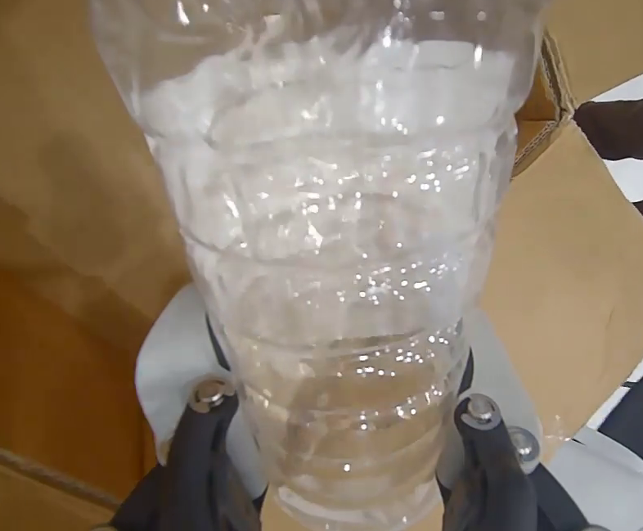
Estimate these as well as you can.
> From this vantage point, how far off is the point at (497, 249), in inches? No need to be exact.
In camera coordinates, the point at (497, 249) has a depth of 8 in.
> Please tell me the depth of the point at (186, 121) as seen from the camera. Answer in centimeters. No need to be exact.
The point at (186, 121) is at a depth of 8 cm.
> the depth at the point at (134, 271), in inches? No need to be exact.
The camera sees the point at (134, 271) at a depth of 12 in.
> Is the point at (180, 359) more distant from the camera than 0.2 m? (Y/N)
N
